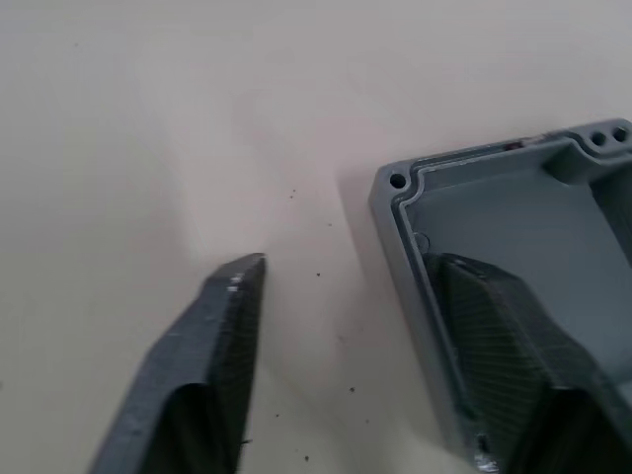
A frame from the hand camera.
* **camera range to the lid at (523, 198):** 109mm.
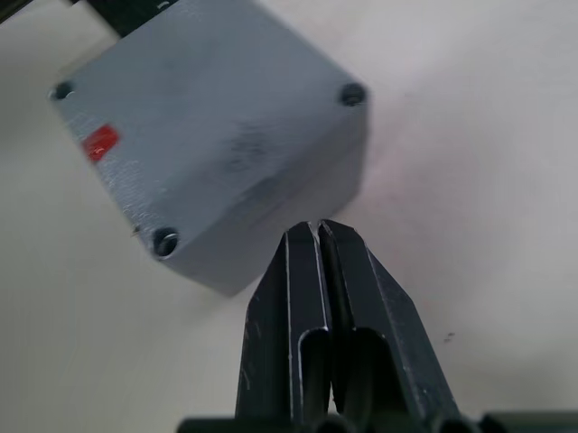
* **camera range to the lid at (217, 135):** 98mm.
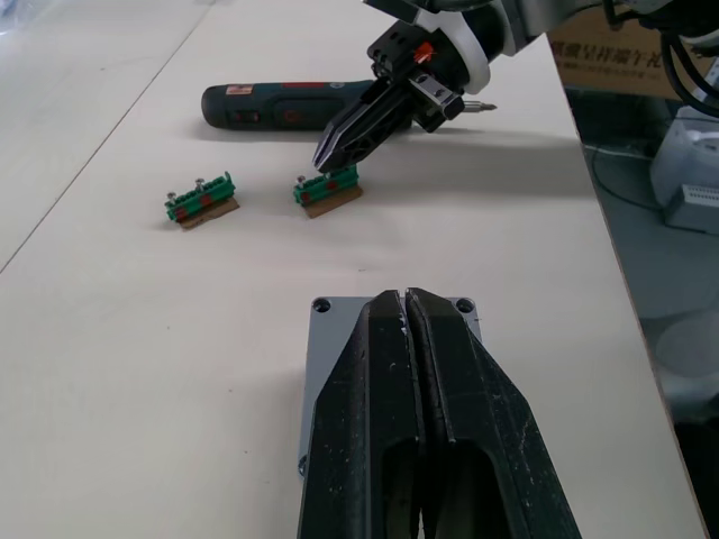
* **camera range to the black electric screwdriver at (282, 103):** 347mm.
